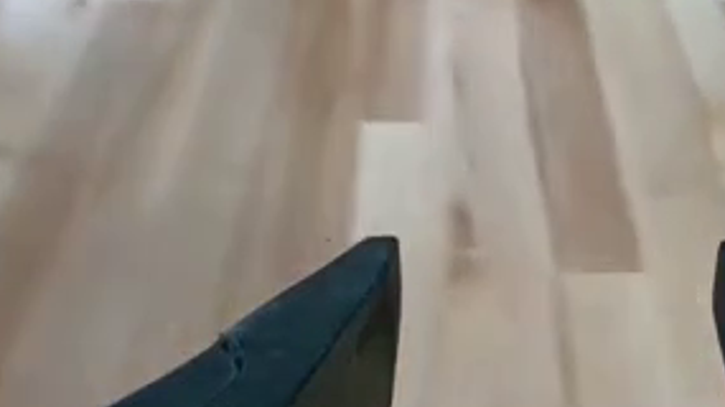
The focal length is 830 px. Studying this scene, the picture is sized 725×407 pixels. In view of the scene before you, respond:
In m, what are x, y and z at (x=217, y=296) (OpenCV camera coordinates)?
(-0.059, 0.038, 0.367)

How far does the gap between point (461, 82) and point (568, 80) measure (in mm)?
60

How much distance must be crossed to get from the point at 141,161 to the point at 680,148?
10.64 inches

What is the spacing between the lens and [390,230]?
1.260 ft

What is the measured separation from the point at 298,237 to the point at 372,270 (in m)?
0.293

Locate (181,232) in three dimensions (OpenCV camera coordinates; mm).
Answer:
(-79, 12, 394)

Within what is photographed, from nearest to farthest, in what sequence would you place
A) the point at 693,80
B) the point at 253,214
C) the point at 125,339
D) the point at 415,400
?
the point at 415,400, the point at 125,339, the point at 253,214, the point at 693,80

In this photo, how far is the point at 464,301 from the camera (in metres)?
0.354

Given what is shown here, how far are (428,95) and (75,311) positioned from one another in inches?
7.85

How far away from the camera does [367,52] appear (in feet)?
1.561

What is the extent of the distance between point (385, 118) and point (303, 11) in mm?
112

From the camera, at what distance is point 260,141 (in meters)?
0.431

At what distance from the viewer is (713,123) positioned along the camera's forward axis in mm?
414

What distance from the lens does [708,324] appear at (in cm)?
33.3

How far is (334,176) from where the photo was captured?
0.410 meters

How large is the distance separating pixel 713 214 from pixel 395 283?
31.6 cm

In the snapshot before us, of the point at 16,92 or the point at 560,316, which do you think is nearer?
the point at 560,316

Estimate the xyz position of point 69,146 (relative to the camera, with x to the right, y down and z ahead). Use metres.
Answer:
(-0.143, -0.030, 0.439)

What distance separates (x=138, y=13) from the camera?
0.516 metres

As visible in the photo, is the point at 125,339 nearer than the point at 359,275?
No

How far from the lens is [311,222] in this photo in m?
0.391

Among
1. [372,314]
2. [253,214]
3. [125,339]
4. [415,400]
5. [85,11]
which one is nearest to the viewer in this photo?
[372,314]

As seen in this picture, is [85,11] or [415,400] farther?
[85,11]
